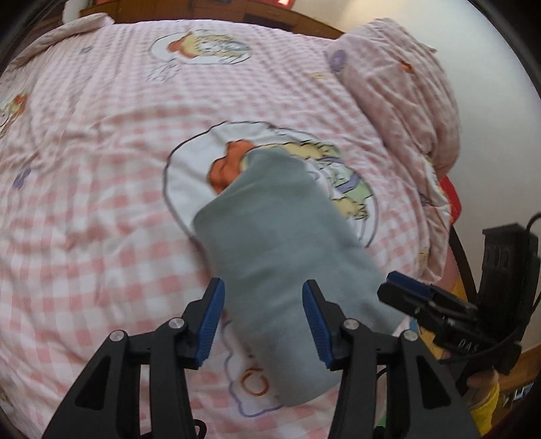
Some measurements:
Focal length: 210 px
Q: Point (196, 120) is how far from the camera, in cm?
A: It's about 28.7cm away.
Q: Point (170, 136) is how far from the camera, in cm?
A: It's about 25.7cm away.
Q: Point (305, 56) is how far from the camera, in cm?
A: It's about 52.1cm away.
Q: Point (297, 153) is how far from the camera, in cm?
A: It's about 31.9cm away.
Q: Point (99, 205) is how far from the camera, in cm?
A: It's about 18.0cm away.
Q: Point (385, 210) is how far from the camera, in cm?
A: It's about 31.1cm away.
